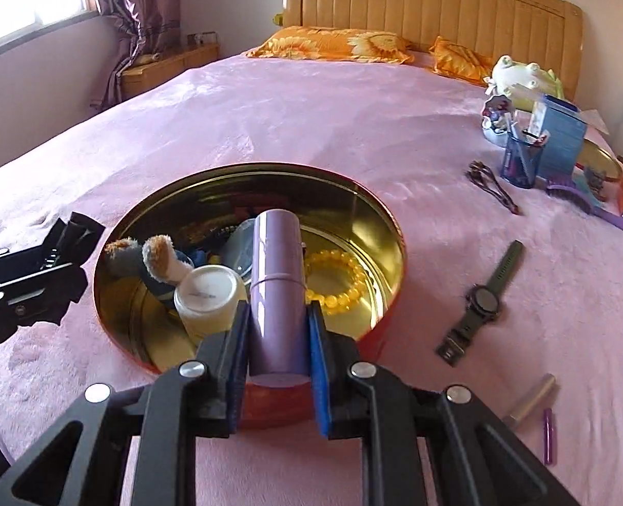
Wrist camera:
### what is distance of the small plush toy at (155, 254) to the camera
(Unit: cm)
Roughly 21.9 centimeters from the viewpoint.

### Need to know the nearer one: the spot at pixel (423, 220) or the white jar at (211, 295).
the white jar at (211, 295)

### From where this photo was taken, how far away is the green watch at (486, 300)? (Unit: cm)
It's roughly 31.5 centimeters from the lens.

### How far is the spot at pixel (395, 58) from me, looking through this camera? (Unit: cm)
That's 114.3 centimeters.

### depth of the clip at (73, 236)
(Unit: cm)
I'd say 12.4 centimeters.

### Which is closest to the camera between the spot at pixel (325, 207) and the spot at pixel (297, 137)?
The nearer one is the spot at pixel (325, 207).

### Please report the distance between the lens and the lilac tube at (278, 279). (Unit: cm)
Close to 12.1 centimeters.

### Does the spot at pixel (416, 358) appear deeper in the image than the spot at pixel (541, 248)? Reply YES or NO.
NO

